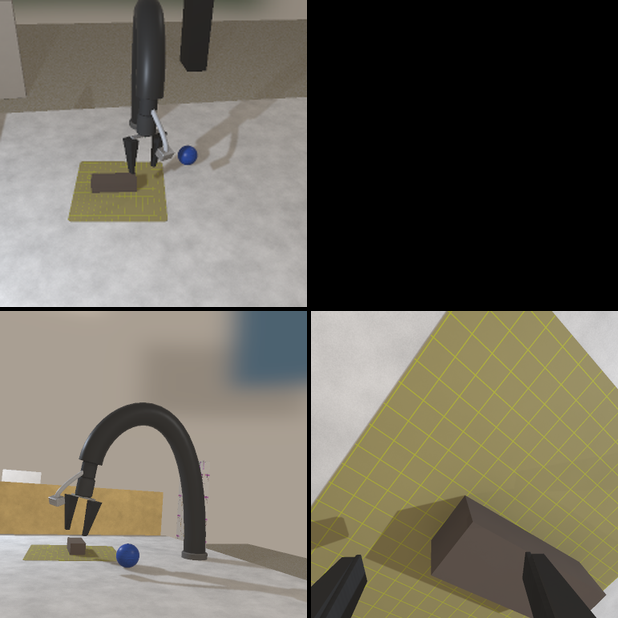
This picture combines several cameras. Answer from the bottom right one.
### Would you say the block is less than 0.04 m from the gripper's fingertips? Reply YES or NO.
NO

